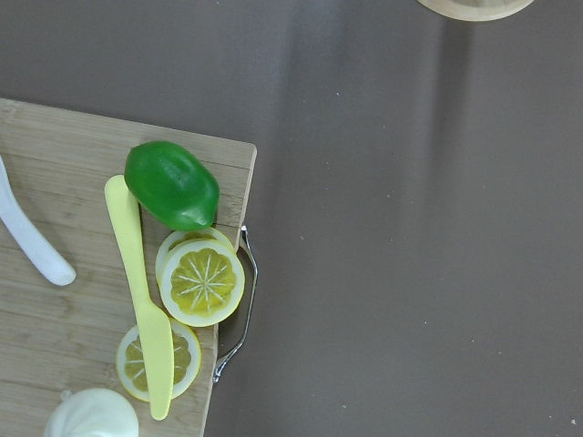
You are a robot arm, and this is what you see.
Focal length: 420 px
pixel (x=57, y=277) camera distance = 29 cm.
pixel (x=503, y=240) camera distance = 33 cm.
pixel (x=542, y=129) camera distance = 34 cm.
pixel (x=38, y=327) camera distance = 30 cm.
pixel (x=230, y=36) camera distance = 34 cm.
